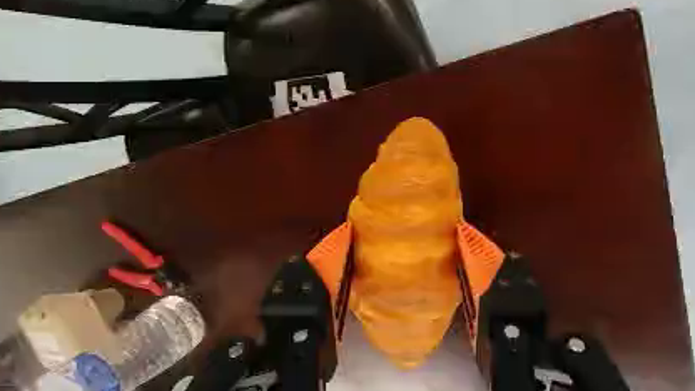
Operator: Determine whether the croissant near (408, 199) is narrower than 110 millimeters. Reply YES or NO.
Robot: YES
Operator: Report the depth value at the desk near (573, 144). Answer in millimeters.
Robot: 211 millimeters
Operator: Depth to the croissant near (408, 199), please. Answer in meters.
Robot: 0.173 meters
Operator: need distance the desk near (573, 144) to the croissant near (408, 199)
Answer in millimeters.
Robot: 99 millimeters
